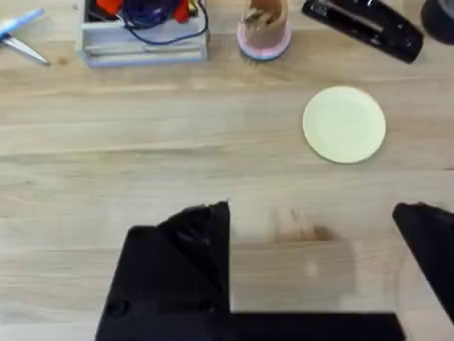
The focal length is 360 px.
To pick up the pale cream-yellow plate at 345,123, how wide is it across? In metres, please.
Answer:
Something like 0.114 metres.
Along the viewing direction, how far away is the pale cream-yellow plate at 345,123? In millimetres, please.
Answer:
Estimated at 516 millimetres.
